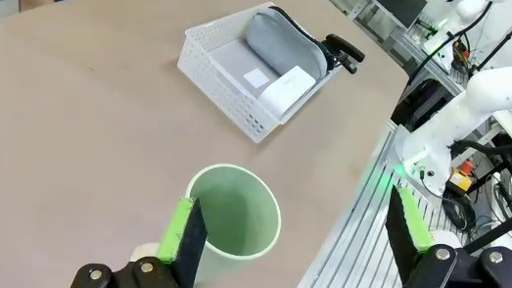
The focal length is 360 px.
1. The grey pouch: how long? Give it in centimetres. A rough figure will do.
18 cm
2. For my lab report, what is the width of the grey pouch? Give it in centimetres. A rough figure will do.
10 cm
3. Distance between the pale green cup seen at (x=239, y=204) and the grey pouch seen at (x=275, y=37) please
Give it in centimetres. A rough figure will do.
43 cm
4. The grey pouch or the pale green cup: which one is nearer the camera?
the pale green cup
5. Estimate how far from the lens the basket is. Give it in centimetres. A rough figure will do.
68 cm
